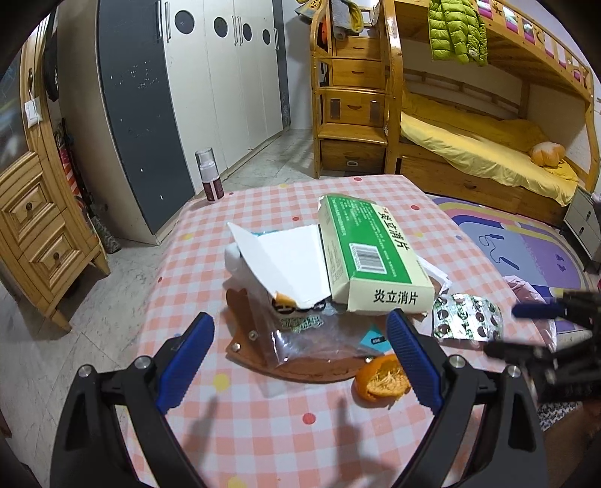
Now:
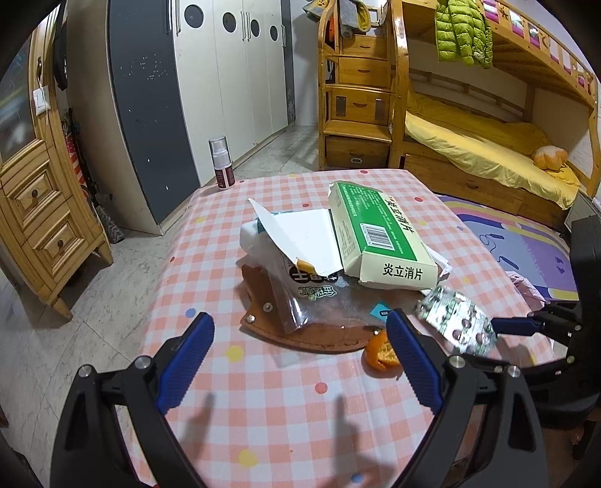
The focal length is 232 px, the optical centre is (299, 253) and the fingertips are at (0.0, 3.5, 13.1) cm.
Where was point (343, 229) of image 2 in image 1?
[331, 249]
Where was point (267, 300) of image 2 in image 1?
[252, 328]
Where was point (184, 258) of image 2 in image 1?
[171, 278]
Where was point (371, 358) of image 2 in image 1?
[361, 388]
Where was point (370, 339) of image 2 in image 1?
[361, 368]
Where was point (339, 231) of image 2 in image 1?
[328, 251]
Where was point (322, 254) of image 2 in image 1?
[307, 280]
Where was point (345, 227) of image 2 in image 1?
[334, 247]
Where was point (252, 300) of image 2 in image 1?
[237, 327]
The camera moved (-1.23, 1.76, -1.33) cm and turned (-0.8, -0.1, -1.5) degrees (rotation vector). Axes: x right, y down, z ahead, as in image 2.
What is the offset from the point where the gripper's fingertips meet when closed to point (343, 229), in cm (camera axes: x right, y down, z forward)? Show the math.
In image 1: (331, 249)
Lens distortion: small
Corrected for the turn = (331, 249) rotated by (0.8, 0.1, 1.5) degrees = (332, 247)
Disparity in y = 247 − 229 = 18 px
Pixels from centre = 247 − 253 = -6 px
Depth = (focal length × move down − pixels from centre × move ahead) ÷ disparity = (232 × 1.76 − (-6) × (-1.33)) ÷ 18 = (408.32 − 7.98) ÷ 18 = 400.34 ÷ 18 = 22.2 cm
Right of the camera = (x − centre x) × depth ÷ focal length = (343 − 299) × 22.2 ÷ 232 = 4.2 cm
Down from the camera = (y − centre y) × depth ÷ focal length = (229 − 253) × 22.2 ÷ 232 = -2.3 cm
Offset = (right, down, depth) − fingertips = (4.2, -2.3, 22.2) − (0.0, 3.5, 13.1) = (4.2, -5.8, 9.1) cm
Between the fingers? no
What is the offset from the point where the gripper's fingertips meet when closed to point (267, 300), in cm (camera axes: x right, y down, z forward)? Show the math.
In image 1: (252, 328)
Lens distortion: too large to triangulate
Depth by eye ≈ 19.7 cm
Right of the camera = (x − centre x) × depth ÷ focal length = (267 − 299) × 19.7 ÷ 232 = -2.7 cm
Down from the camera = (y − centre y) × depth ÷ focal length = (300 − 253) × 19.7 ÷ 232 = 4.0 cm
Offset = (right, down, depth) − fingertips = (-2.7, 4.0, 19.7) − (0.0, 3.5, 13.1) = (-2.7, 0.5, 6.6) cm
Between the fingers? no
